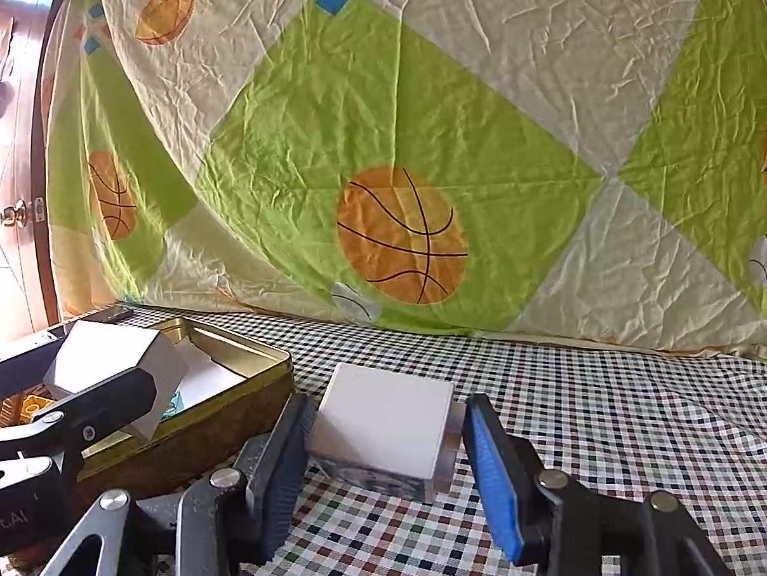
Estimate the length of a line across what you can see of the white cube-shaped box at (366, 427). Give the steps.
Physical size ≈ 4.2 cm
Edges: (316, 417), (457, 446)
Apparent size = √((457 − 316)² + (446 − 417)²) = 144 px
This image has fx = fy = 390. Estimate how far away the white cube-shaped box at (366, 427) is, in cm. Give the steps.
Depth = focal length × physical size ÷ apparent size = 390 × 4.2 ÷ 144 = 11.4 cm
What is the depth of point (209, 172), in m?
0.48
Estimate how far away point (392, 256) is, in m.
0.45
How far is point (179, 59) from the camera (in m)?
0.44
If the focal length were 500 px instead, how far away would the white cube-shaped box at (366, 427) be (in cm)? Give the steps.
Depth = focal length × physical size ÷ apparent size = 500 × 4.2 ÷ 144 = 14.6 cm
